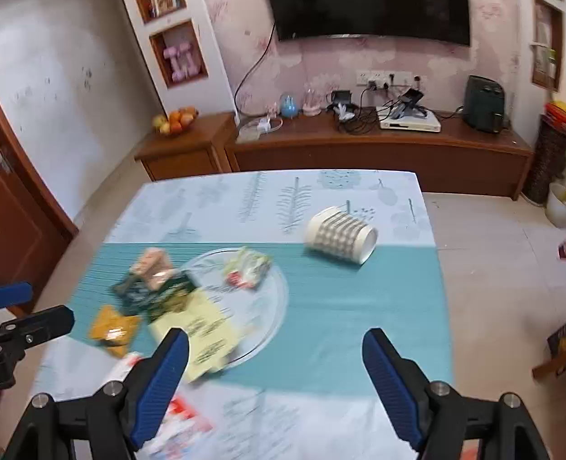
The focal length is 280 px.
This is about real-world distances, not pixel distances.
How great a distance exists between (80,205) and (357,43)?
2453 mm

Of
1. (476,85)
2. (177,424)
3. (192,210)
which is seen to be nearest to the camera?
(177,424)

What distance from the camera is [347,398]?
0.26 metres

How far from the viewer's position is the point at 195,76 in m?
1.43

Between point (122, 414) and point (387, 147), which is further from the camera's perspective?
point (387, 147)

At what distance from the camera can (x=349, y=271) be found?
0.39 m

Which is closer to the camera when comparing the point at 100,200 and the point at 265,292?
the point at 265,292

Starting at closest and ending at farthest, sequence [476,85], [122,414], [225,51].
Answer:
[122,414]
[476,85]
[225,51]

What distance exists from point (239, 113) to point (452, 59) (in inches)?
55.28

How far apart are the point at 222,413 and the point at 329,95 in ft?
5.47

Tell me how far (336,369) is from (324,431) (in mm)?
77

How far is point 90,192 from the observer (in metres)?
2.08

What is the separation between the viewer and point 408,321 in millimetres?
315

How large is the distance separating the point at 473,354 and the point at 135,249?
1147 millimetres

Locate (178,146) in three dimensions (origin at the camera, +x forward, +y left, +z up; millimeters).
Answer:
(1310, 533, 437)

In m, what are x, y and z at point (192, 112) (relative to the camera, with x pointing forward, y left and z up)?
(1.397, 0.499, 0.667)

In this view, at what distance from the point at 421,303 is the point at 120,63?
10.910 feet

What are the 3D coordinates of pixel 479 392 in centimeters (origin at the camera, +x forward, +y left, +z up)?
(68.5, -72.6, -56.1)

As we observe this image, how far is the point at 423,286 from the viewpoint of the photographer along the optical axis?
0.35m

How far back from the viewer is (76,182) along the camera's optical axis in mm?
1920

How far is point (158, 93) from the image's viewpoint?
148.3 centimetres

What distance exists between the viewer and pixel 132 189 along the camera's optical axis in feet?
6.98

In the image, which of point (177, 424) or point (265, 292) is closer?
point (177, 424)
